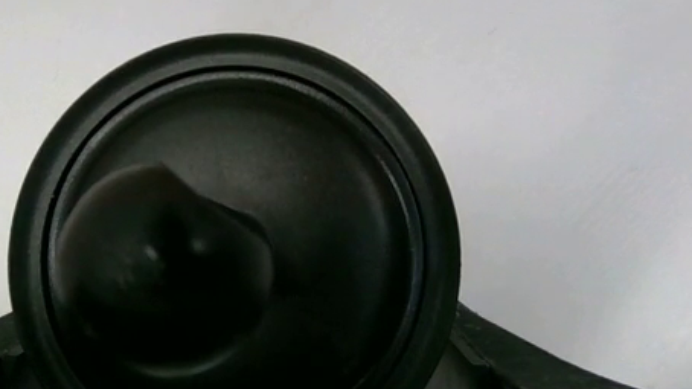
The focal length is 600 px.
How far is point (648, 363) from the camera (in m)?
0.296
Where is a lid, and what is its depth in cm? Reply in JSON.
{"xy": [233, 252], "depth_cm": 6.8}
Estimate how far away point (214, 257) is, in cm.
6.7
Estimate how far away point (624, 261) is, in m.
0.310
